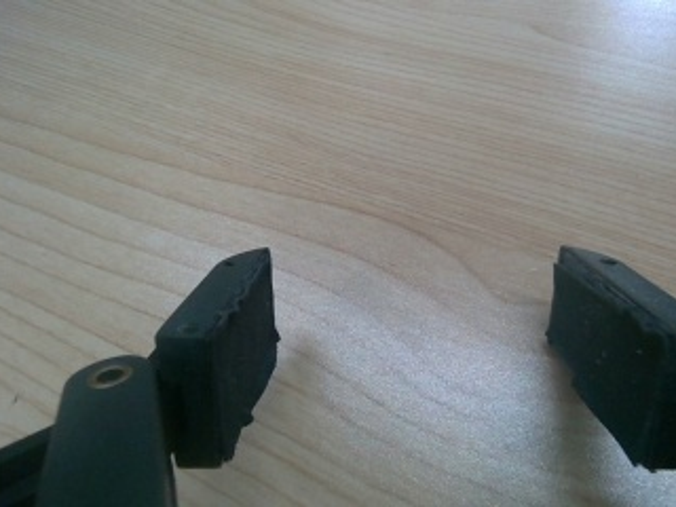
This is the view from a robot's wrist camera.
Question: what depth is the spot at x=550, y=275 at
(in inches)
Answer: Looks like 4.4 in.

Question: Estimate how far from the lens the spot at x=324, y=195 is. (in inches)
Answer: Depth: 5.5 in.

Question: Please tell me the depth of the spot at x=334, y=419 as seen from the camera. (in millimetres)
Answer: About 105 mm from the camera.

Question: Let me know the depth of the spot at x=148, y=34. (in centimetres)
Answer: 20.2 cm from the camera.

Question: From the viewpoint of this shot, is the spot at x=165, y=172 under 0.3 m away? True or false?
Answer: true

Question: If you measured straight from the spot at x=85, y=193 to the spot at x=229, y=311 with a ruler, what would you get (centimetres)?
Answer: The distance is about 11.0 cm.

